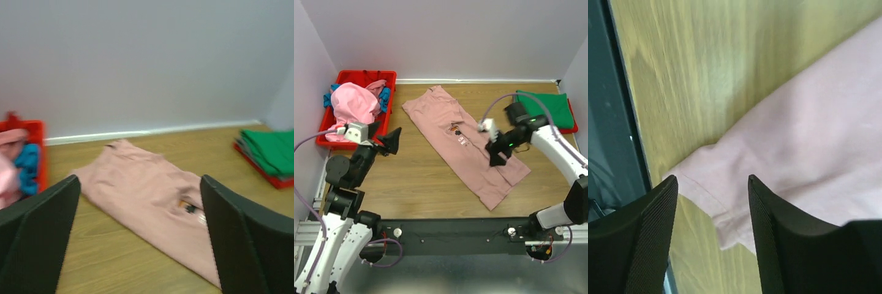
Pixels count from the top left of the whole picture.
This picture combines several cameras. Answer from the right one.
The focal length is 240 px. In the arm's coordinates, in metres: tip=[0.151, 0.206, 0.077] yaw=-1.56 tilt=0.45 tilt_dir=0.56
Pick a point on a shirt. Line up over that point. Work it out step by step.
Shirt: pixel (830, 135)
Going straight down, the gripper lands at: (732, 136)
Gap right in the image ≈ 0.076 m
Gap up in the image ≈ 0.011 m
Image right, in the arm's axes = (cos(yaw), sin(yaw)) = (cos(-1.56), sin(-1.56)) = (0.011, -1.000)
Image up, in the arm's axes = (-sin(yaw), cos(yaw)) = (1.000, 0.011)
Move = gap right × image right + gap up × image up = 0.076 × (0.011, -1.000) + 0.011 × (1.000, 0.011) = (0.012, -0.076) m
Target = tip + move = (0.151, 0.206) + (0.012, -0.076) = (0.163, 0.130) m
Distance to move = √(0.012² + (-0.076)²) = 0.077 m
Lined up to begin with (within 0.02 m)? 0.077 ≥ 0.02, so no
